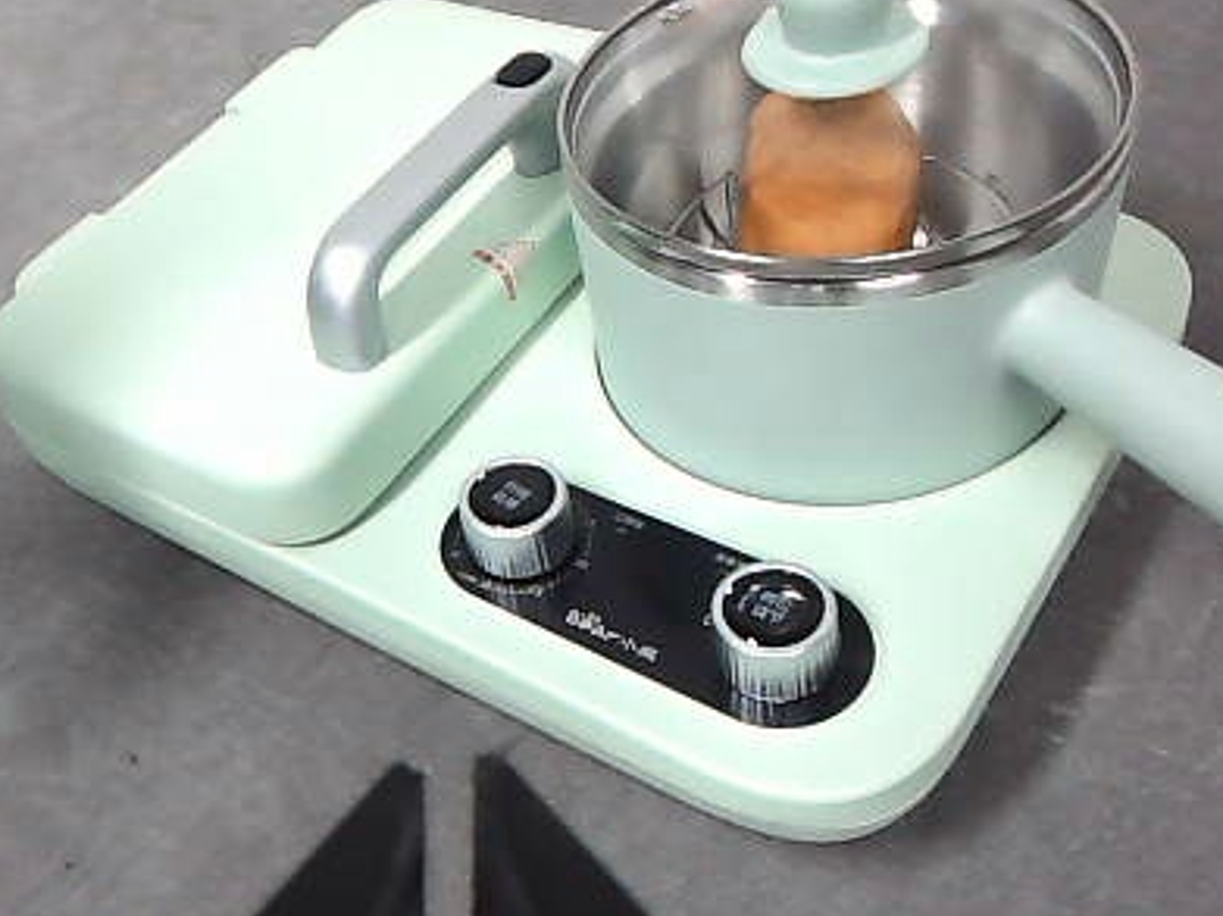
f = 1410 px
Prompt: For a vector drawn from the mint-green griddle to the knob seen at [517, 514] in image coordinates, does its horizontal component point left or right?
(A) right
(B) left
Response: A

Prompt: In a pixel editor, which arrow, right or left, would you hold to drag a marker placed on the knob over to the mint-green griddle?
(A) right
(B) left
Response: B

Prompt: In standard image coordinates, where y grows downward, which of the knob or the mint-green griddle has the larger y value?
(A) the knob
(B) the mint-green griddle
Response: A

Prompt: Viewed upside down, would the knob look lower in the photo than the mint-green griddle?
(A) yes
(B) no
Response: B

